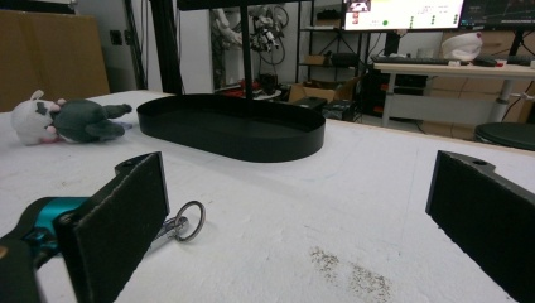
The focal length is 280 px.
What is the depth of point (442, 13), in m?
1.407
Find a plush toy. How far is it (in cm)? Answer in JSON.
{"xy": [47, 121], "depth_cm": 34.0}
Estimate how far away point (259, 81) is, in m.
3.425
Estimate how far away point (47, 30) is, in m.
1.660
